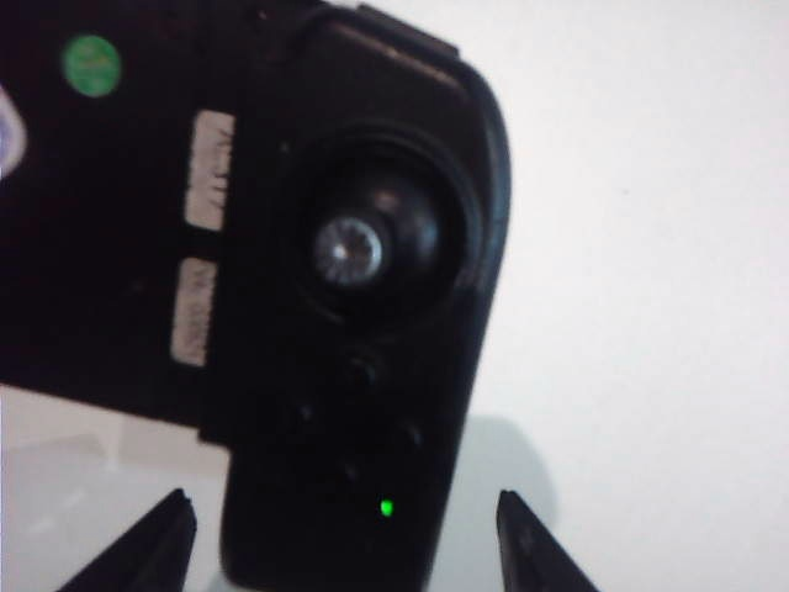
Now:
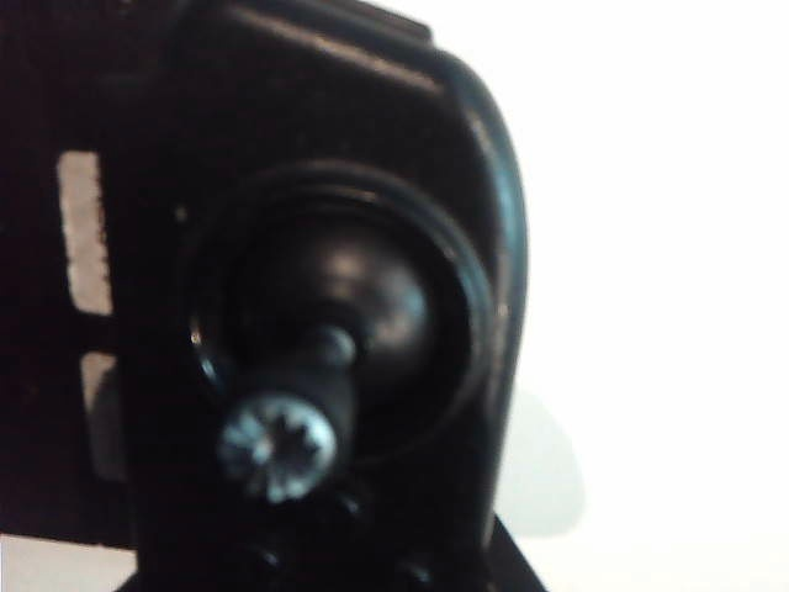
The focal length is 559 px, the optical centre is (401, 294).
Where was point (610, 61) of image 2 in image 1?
[590, 75]
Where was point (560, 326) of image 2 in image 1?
[542, 281]
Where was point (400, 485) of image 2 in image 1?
[410, 352]
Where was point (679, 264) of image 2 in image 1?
[637, 237]
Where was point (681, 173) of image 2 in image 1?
[641, 164]
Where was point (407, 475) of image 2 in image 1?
[416, 345]
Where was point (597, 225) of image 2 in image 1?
[575, 201]
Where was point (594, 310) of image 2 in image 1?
[570, 269]
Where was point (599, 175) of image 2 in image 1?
[578, 162]
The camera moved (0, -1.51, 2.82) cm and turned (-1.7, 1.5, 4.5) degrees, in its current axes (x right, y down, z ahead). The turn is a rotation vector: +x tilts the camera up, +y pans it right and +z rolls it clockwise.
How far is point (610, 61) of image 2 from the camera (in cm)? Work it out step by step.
Match in image 1: (590, 75)
Lens distortion: small
With the camera's turn undone = (590, 75) rotated by (1.7, -1.5, -4.5) degrees = (558, 44)
Parallax in x = 558 − 610 = -52 px
Pixels from centre = 558 − 401 = 157 px
Depth = (focal length × move right − pixels from centre × move ahead) ÷ parallax = (559 × 0 − 157 × 2.82) ÷ (-52) = (0 − 442.74) ÷ (-52) = -442.74 ÷ (-52) = 8.5 cm
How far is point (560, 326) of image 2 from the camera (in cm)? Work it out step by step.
Match in image 1: (542, 281)
Lens distortion: small
With the camera's turn undone = (542, 281) rotated by (1.7, -1.5, -4.5) degrees = (525, 254)
Parallax in y = 254 − 326 = -72 px
Pixels from centre = 254 − 294 = -40 px
Depth = (focal length × move down − pixels from centre × move ahead) ÷ parallax = (559 × (-1.51) − (-40) × 2.82) ÷ (-72) = (-844.09 − (-112.8)) ÷ (-72) = -731.29 ÷ (-72) = 10.2 cm
